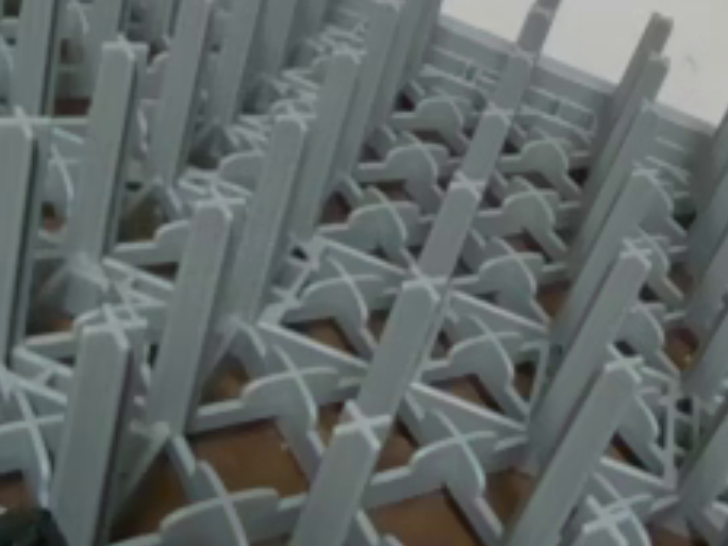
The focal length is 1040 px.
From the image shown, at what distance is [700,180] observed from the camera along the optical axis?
0.502 m

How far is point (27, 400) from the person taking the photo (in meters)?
0.300

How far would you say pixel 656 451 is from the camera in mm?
347

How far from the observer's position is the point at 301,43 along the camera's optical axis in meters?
0.511

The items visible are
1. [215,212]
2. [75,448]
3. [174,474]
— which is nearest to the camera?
[75,448]

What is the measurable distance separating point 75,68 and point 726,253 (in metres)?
0.279

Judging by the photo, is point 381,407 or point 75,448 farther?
point 381,407

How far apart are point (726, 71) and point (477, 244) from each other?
10.11 inches

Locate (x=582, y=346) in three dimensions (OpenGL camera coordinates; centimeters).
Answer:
(6.7, -2.2, -31.4)

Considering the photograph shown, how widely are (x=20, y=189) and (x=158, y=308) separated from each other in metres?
0.069

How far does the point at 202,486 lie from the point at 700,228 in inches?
10.69

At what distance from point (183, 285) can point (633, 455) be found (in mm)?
172

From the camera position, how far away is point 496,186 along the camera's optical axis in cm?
45.8

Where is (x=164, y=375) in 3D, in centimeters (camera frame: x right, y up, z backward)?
(-5.2, -2.7, -29.3)

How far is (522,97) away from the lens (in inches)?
19.82

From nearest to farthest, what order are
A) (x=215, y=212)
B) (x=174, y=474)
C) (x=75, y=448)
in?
(x=75, y=448)
(x=215, y=212)
(x=174, y=474)

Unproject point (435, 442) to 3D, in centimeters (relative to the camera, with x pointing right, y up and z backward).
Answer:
(2.4, -5.3, -32.8)

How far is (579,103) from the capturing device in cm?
53.7

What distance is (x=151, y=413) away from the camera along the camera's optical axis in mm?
301

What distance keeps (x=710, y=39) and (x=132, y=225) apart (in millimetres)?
358

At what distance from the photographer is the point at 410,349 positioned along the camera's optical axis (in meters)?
0.269

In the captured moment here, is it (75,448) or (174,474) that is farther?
(174,474)
